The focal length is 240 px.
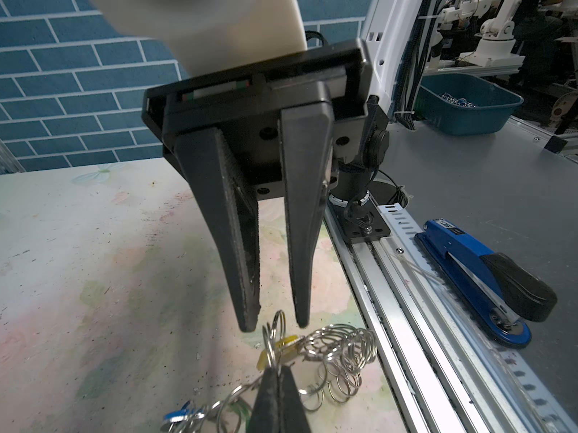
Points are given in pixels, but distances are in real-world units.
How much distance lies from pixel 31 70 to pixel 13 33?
2.25 inches

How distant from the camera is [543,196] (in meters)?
0.442

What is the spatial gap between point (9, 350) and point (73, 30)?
543mm

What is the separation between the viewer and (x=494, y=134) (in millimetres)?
631

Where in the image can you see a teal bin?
[464,105]

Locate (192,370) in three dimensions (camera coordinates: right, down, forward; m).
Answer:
(-0.098, 0.147, 0.231)

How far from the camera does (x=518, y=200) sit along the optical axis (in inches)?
17.10

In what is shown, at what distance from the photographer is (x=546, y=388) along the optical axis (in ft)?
0.736

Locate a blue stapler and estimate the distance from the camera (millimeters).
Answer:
(482, 277), 269 millimeters

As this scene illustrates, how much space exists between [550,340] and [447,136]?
487 mm

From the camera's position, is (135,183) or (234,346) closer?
(234,346)

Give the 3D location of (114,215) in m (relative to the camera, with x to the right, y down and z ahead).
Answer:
(-0.315, 0.000, 0.421)

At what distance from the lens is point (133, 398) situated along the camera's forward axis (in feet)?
0.695

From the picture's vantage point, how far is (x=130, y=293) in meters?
0.298

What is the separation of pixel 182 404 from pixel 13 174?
29.52 inches

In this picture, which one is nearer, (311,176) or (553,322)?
(311,176)

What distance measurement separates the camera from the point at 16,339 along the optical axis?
0.834ft

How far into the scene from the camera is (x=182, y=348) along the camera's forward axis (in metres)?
0.247

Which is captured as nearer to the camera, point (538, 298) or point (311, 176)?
point (311, 176)
